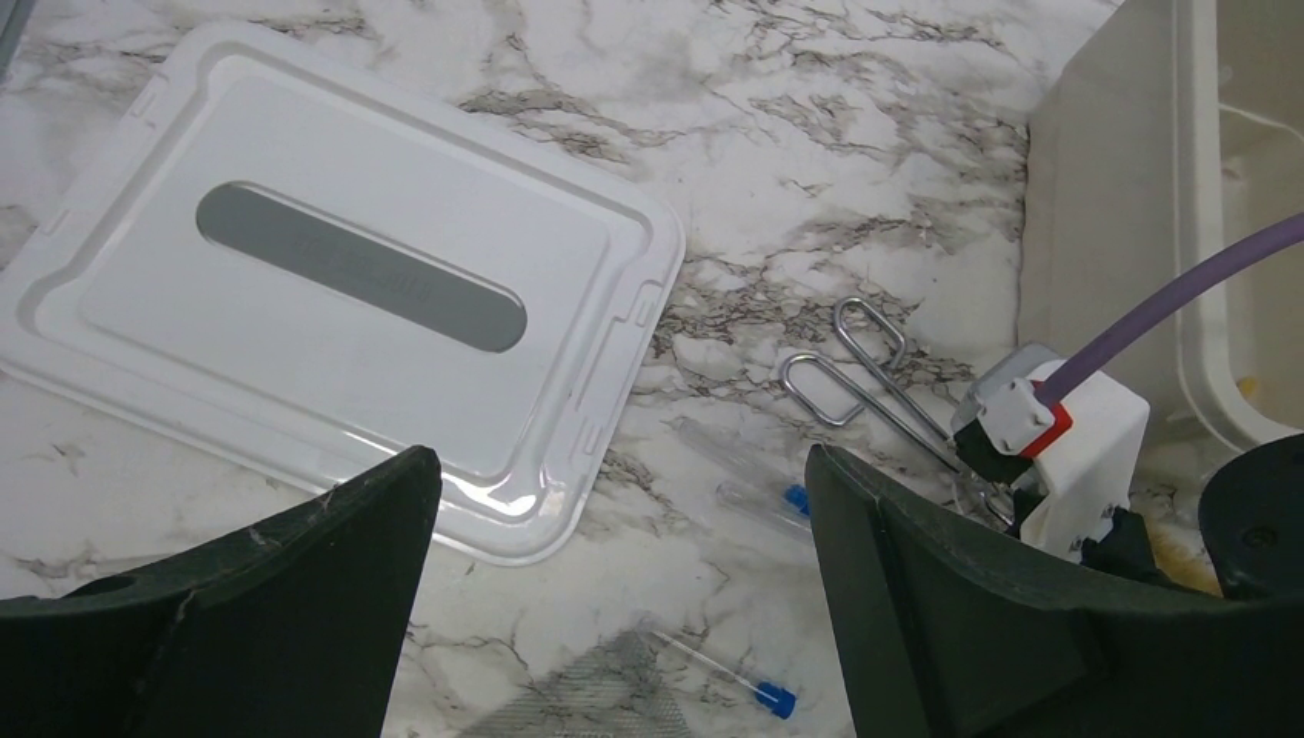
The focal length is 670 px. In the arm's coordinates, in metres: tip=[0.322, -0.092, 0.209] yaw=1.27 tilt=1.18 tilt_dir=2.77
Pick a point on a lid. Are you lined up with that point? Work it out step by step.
Lid: pixel (328, 280)
Going straight down, the gripper lands at: (572, 529)
Gap right in the picture ≈ -0.124 m
Gap up in the picture ≈ 0.117 m
Picture right, in the arm's axes = (cos(yaw), sin(yaw)) = (cos(1.27), sin(1.27)) = (0.296, 0.955)
Picture up, in the arm's axes = (-sin(yaw), cos(yaw)) = (-0.955, 0.296)
Move = gap right * picture right + gap up * picture up = -0.124 * (0.296, 0.955) + 0.117 * (-0.955, 0.296) = (-0.148, -0.084) m
Goal = tip + move = (0.322, -0.092) + (-0.148, -0.084) = (0.174, -0.176) m
Length of the move = sqrt((-0.148)^2 + (-0.084)^2) = 0.170 m
Lined up (within 0.02 m)? 0.170 >= 0.02, so no
